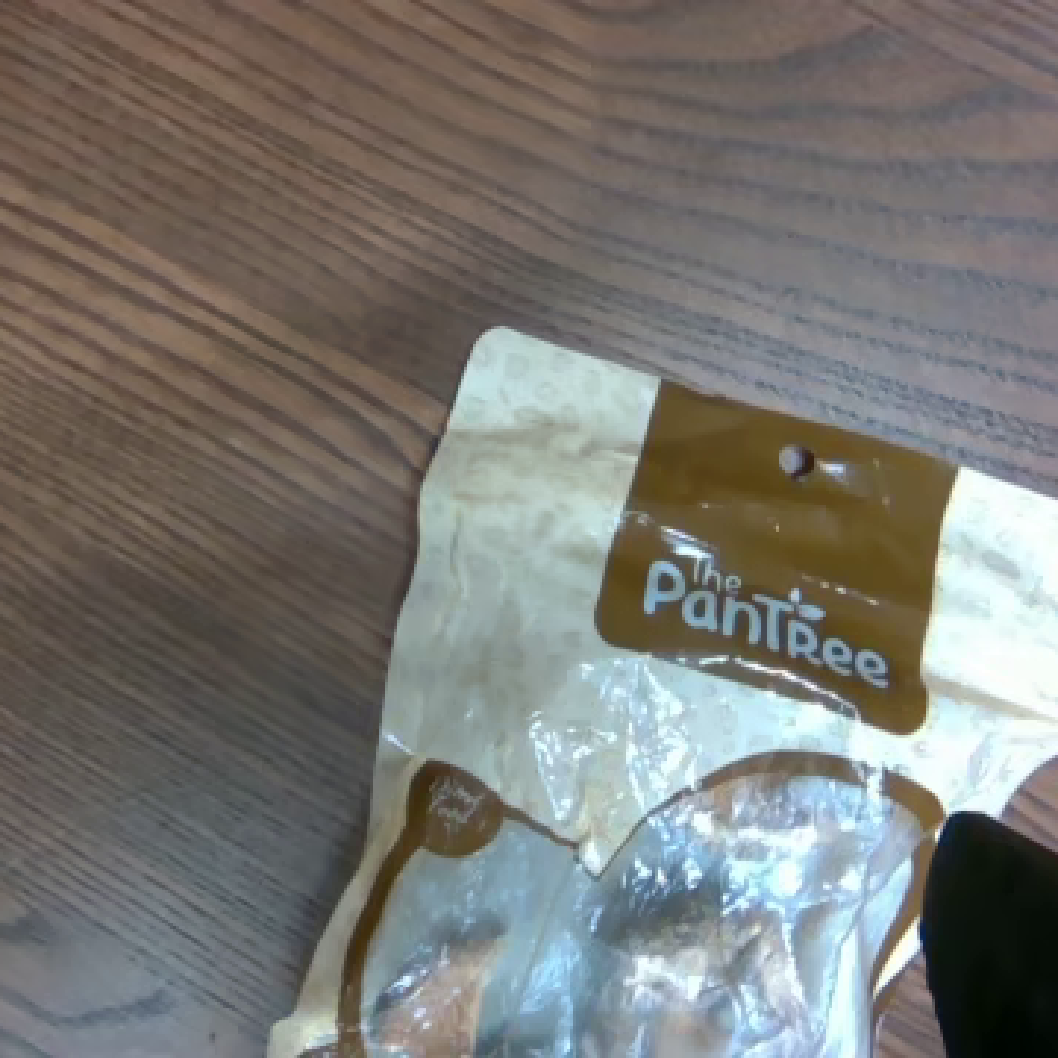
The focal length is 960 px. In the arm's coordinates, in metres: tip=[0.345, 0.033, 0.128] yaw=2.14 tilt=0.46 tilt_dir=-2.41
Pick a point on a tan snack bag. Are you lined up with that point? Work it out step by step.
Tan snack bag: at (765, 633)
Where the gripper would land: (445, 681)
Gap right in the picture ≈ 0.067 m
Gap up in the picture ≈ 0.013 m
Picture right, in the arm's axes = (cos(yaw), sin(yaw)) = (cos(2.14), sin(2.14)) = (-0.539, 0.842)
Picture up, in the arm's axes = (-sin(yaw), cos(yaw)) = (-0.842, -0.539)
Move = gap right × picture right + gap up × picture up = 0.067 × (-0.539, 0.842) + 0.013 × (-0.842, -0.539) = (-0.047, 0.049) m
New position = tip + move = (0.345, 0.033) + (-0.047, 0.049) = (0.298, 0.082) m
Length of the move = √((-0.047)² + 0.049²) = 0.068 m
Lined up (within 0.02 m)? 0.068 ≥ 0.02, so no
